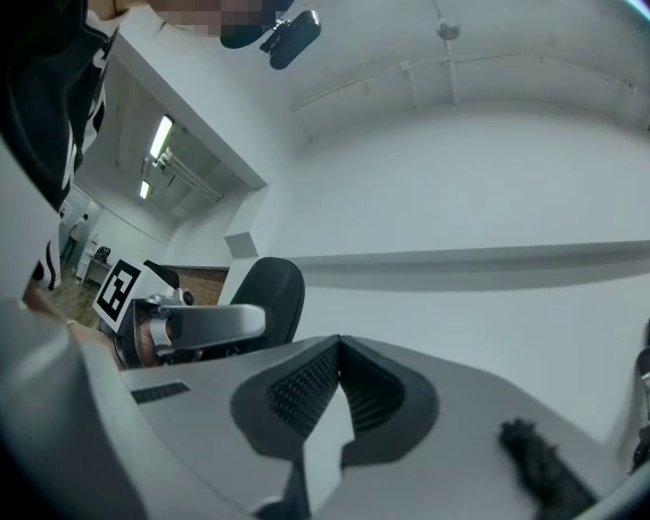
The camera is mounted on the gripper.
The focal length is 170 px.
Point 247,204 is how far from the camera (m)?
1.452 meters.
What is the distance between the camera and point 444,187 (m)?
0.748 meters.
What's the camera's distance to the case at pixel 266,295 (m)?
0.155 meters.
So which is further, point 403,181 or point 266,255?
Point 266,255.
Estimate the camera's range to point 249,263. Report lengths in m.
1.283 meters.
What is the depth value of point 223,148 (m)?
1.121 meters.
